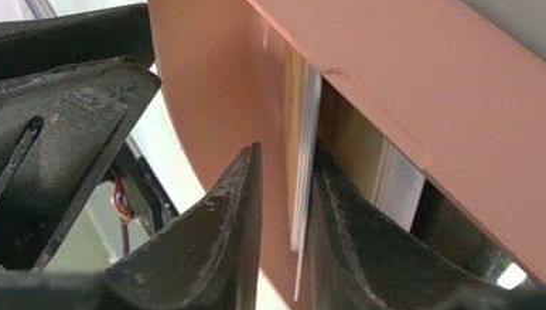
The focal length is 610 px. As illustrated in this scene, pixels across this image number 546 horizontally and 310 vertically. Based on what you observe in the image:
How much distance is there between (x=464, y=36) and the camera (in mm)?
116

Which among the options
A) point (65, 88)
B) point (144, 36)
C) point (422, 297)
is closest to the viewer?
point (422, 297)

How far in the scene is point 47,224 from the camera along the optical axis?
0.198 m

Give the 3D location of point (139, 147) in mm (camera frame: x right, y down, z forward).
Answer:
(-109, -7, 505)

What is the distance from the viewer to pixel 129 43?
0.635 feet

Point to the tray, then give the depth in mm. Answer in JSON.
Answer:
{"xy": [478, 87], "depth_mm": 107}

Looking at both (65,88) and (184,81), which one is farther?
(184,81)

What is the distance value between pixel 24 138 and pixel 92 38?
38 millimetres

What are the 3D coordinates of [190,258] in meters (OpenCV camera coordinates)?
(-0.011, 0.013, 0.083)

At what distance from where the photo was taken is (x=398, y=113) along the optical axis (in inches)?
4.01

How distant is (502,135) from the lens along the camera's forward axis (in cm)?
10.0

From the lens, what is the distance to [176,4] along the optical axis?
174 millimetres

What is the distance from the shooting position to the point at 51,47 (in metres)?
0.195

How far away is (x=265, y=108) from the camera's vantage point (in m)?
0.209

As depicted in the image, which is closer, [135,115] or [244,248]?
[244,248]

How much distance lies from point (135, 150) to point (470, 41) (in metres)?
0.432

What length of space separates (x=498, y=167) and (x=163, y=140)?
346 millimetres

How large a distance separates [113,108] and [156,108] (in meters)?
0.232
